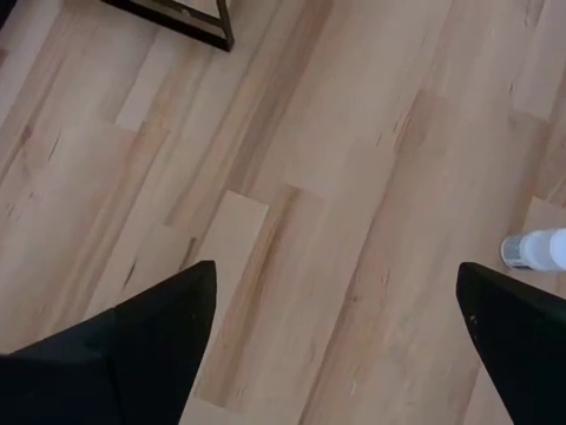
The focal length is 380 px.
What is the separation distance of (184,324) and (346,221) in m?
0.277

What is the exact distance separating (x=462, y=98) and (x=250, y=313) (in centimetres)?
29.0

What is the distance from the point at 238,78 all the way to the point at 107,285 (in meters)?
0.221

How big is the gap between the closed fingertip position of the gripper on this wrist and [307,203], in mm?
245

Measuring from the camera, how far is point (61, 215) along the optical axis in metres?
0.349

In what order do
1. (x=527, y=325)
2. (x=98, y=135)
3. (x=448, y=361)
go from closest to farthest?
(x=527, y=325)
(x=448, y=361)
(x=98, y=135)

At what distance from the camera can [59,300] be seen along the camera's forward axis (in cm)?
33.8

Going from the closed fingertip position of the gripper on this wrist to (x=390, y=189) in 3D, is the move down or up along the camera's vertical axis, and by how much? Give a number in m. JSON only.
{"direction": "up", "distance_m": 0.042}

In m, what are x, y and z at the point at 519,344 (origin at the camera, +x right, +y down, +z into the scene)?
(0.051, 0.028, 0.078)

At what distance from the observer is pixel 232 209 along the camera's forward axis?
35.1 centimetres

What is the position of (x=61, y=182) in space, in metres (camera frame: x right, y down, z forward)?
(-0.197, -0.027, 0.353)

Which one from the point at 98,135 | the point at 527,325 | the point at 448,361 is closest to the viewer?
the point at 527,325

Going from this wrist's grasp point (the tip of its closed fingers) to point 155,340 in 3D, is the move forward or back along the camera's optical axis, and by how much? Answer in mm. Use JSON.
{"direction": "back", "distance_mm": 36}

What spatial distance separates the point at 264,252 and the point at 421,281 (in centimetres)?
14.6

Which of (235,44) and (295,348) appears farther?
(235,44)

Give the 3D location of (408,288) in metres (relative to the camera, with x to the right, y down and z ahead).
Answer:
(0.115, 0.070, 0.342)

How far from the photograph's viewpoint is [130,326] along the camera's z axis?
2.71 inches

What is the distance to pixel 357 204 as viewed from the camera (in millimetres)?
352

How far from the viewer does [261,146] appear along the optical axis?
359mm

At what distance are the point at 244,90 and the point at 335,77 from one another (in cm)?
8.8

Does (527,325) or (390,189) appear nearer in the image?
(527,325)

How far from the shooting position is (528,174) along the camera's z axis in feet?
1.175

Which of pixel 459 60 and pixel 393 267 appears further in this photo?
pixel 459 60

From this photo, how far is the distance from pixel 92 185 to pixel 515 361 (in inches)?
14.01

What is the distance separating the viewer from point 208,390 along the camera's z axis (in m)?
0.329

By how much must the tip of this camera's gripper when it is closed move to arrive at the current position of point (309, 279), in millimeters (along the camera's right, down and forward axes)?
(7, 40, 234)

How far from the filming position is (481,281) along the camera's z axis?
9.1 centimetres
